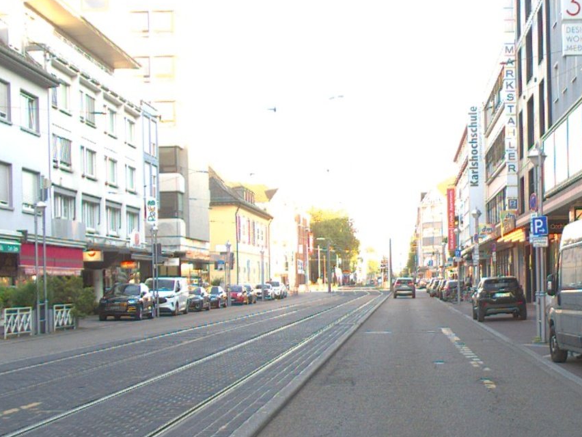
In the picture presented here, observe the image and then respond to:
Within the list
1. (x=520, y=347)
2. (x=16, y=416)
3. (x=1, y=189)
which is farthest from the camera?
(x=1, y=189)

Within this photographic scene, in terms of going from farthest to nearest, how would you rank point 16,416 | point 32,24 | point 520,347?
point 32,24 > point 520,347 > point 16,416

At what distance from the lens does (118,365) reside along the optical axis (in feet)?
66.6

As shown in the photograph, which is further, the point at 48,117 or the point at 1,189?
the point at 48,117

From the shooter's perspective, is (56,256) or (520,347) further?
(56,256)

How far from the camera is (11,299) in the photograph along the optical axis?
40182mm

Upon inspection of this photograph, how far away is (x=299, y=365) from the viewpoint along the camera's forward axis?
18.8 metres

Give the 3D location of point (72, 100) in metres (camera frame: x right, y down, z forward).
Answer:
(-10.96, -5.63, 58.47)

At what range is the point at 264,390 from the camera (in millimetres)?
14497

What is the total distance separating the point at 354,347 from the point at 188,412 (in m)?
12.4

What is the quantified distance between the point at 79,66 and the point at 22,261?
1327 cm

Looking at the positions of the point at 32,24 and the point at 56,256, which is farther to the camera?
the point at 32,24

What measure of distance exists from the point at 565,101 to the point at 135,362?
27.3m

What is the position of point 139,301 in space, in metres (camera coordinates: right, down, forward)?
(-6.90, 3.68, 52.15)

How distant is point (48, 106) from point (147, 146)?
1984cm

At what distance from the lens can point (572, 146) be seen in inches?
1462

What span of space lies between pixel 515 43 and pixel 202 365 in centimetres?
4617

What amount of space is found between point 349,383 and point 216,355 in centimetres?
635

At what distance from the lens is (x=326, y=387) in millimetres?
15744

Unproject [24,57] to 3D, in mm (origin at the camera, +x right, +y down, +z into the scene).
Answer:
(-11446, -6608, 50474)

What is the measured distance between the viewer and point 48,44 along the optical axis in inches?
2120

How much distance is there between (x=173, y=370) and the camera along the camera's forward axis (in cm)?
1880

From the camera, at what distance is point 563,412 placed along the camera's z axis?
12312mm
